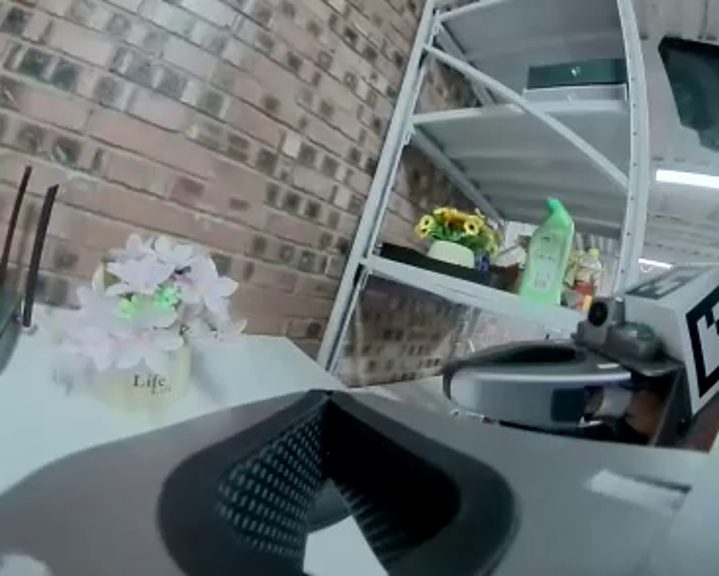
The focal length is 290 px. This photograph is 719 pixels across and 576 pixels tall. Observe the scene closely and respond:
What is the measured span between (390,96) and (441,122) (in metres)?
0.18

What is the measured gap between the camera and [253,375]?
49.8 centimetres

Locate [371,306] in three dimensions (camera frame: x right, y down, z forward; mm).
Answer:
(38, 60, 954)

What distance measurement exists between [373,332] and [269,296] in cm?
43.0

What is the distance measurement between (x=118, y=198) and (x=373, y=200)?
585mm

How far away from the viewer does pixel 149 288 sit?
0.25 m

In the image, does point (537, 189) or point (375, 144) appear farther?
point (537, 189)

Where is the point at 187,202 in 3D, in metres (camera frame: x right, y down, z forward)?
(-0.328, -0.157, 0.488)

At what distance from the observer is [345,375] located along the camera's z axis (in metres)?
0.97

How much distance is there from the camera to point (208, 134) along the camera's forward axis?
47.2 cm

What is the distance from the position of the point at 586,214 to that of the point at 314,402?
1243mm

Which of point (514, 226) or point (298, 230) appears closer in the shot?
point (298, 230)

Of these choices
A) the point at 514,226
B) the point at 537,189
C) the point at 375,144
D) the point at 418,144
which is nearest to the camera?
the point at 375,144

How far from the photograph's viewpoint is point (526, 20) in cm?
63.9

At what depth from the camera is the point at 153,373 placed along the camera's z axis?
0.30m

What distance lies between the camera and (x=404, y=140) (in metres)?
0.76

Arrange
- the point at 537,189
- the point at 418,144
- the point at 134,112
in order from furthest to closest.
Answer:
the point at 537,189, the point at 418,144, the point at 134,112

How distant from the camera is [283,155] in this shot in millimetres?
596

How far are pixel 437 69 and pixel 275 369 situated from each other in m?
1.10

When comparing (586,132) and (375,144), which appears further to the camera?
(375,144)

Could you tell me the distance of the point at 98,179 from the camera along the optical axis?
36.5cm

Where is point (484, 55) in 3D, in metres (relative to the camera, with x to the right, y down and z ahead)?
(0.490, -0.830, 0.859)

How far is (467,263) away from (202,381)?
24.45 inches
